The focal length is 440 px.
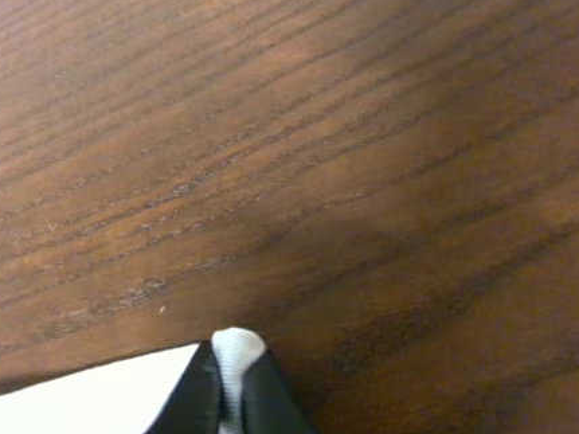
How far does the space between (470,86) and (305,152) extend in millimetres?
43

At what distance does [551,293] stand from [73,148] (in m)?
0.13

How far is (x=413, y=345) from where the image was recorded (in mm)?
97

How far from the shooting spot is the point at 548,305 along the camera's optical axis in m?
0.10

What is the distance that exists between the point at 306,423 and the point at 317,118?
0.08 meters

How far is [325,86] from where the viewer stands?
119mm

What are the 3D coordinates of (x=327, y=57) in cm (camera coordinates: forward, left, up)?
(12.2, -1.0, 4.4)

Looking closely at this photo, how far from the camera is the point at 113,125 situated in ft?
0.42

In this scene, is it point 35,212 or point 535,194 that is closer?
point 535,194

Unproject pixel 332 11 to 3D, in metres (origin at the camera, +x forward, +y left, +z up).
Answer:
(0.126, -0.012, 0.059)

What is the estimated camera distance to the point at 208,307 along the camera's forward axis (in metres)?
0.11

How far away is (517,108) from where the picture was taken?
108 millimetres

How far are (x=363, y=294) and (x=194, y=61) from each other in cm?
8.4

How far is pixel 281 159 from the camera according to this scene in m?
0.12

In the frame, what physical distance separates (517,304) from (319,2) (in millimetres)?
95

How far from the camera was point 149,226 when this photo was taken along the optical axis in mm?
116

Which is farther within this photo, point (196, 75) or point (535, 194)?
point (196, 75)

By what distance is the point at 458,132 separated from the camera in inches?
4.30

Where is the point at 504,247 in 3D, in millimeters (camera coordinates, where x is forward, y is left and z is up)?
(100, -46, -7)

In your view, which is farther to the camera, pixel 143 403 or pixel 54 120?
pixel 54 120

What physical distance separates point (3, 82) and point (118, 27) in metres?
0.05
